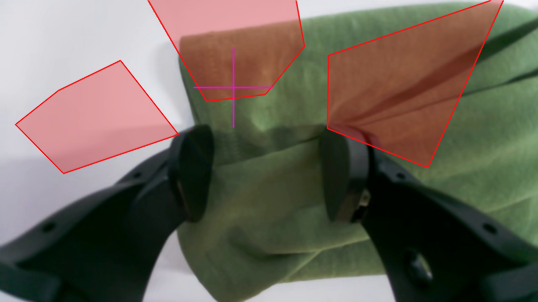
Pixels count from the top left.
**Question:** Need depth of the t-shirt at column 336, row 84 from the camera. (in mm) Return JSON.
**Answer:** {"result_mm": 103}

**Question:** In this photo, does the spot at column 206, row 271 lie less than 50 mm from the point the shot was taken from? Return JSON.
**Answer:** {"result": false}

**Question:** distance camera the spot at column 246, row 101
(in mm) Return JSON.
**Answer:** {"result_mm": 106}

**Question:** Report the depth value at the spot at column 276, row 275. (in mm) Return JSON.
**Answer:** {"result_mm": 117}

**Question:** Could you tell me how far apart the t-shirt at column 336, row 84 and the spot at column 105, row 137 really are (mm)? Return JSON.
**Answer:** {"result_mm": 138}

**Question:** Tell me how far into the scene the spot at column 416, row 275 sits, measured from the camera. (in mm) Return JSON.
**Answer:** {"result_mm": 67}

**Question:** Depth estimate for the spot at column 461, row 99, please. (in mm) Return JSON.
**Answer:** {"result_mm": 100}

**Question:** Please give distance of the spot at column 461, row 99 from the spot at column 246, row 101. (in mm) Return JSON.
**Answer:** {"result_mm": 96}

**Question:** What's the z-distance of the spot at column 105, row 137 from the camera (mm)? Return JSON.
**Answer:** {"result_mm": 138}

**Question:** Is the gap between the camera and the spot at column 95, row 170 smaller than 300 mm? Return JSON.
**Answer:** {"result": true}

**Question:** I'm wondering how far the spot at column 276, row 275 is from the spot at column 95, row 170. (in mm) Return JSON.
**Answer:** {"result_mm": 128}

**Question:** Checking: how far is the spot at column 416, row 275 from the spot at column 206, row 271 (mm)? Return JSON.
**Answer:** {"result_mm": 97}

